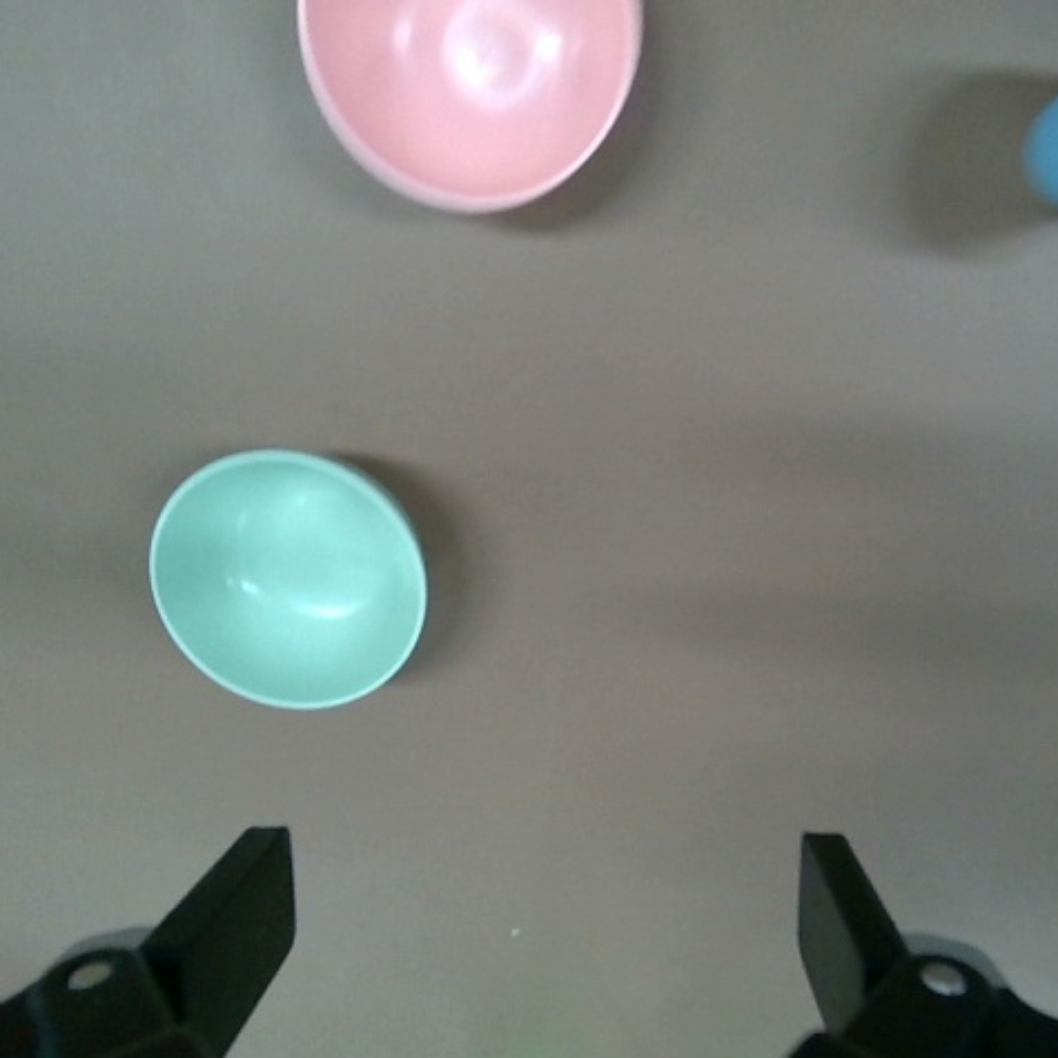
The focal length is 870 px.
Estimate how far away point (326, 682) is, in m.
0.45
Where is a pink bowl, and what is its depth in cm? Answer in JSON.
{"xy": [468, 101], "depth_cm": 38.5}
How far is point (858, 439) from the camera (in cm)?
44.9
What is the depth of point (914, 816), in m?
0.53
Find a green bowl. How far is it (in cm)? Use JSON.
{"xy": [286, 557], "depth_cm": 46.8}
